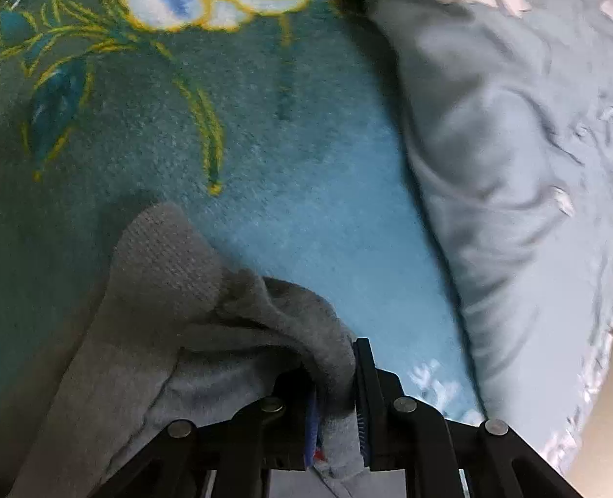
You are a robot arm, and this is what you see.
[request] How far is the grey knitted sock seen at x=172, y=323 from me, looking through this camera? Reply in plain English.
[reply] I'd say 9.4 cm.
[request] Let me know the depth of the spot at pixel x=269, y=444. Reply in plain English.
[reply] Approximately 6.0 cm.
[request] Which one is more distant from the lens: the spot at pixel x=402, y=256 or the teal floral blanket seen at x=241, y=129? Reply in plain English.
[reply] the spot at pixel x=402, y=256
